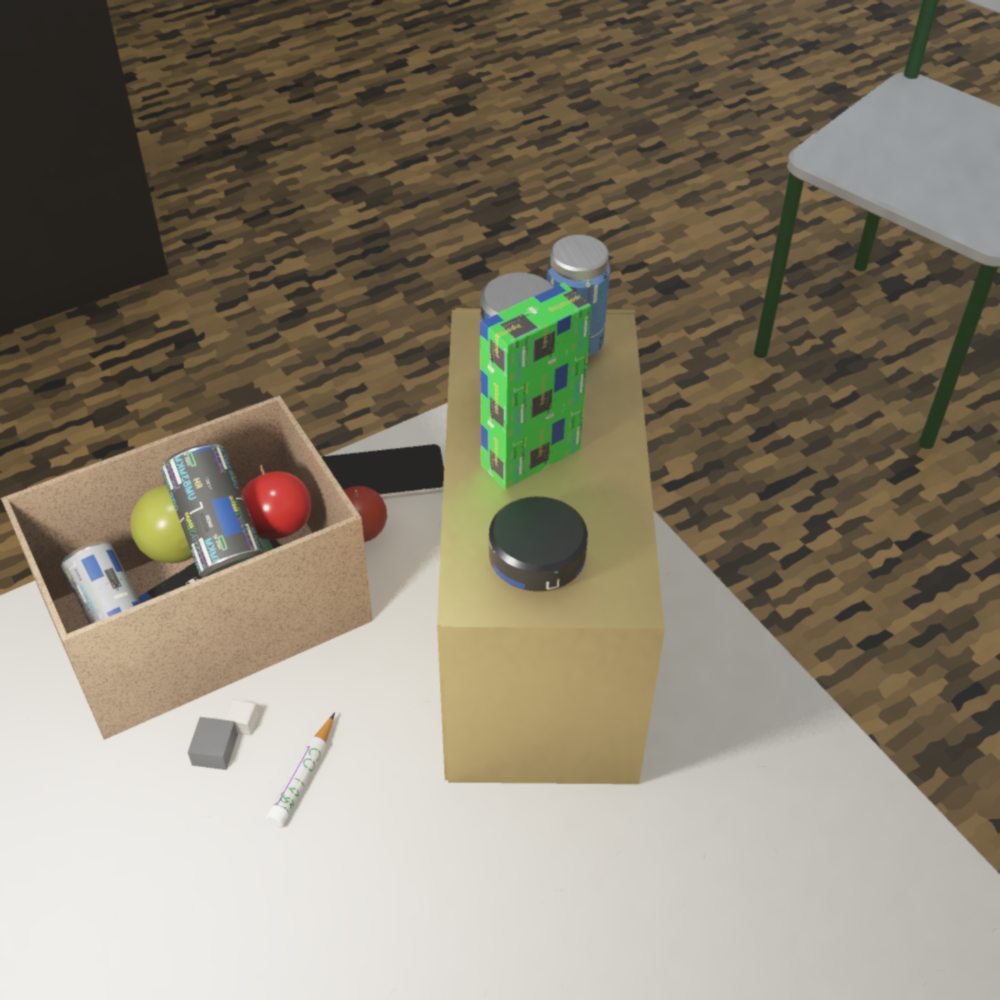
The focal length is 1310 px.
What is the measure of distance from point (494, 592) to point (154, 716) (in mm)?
430

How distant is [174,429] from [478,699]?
1497mm

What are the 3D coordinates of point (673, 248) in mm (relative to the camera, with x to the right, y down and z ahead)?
(383, -555, 2897)

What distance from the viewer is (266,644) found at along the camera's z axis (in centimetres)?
134.9

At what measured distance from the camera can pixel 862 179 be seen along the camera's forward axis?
7.490 ft

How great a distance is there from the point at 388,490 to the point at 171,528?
0.979 ft

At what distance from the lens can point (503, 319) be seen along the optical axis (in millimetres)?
1092

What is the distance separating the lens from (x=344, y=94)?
3309 mm

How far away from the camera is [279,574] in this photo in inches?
50.58

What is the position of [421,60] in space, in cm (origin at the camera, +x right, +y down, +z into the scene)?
(-20.5, -114.6, 342.2)

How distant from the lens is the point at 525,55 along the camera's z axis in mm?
3442

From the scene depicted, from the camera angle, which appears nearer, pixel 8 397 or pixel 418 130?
pixel 8 397

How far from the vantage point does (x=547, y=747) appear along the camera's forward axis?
1237 millimetres

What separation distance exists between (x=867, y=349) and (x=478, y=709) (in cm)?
174.7

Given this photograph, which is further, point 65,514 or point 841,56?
point 841,56

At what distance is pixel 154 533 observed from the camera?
131.5cm

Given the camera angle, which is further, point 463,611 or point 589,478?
point 589,478

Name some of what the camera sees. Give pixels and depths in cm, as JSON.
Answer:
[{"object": "box", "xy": [533, 383], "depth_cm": 112.4}, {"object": "marker", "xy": [299, 775], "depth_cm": 127.2}]
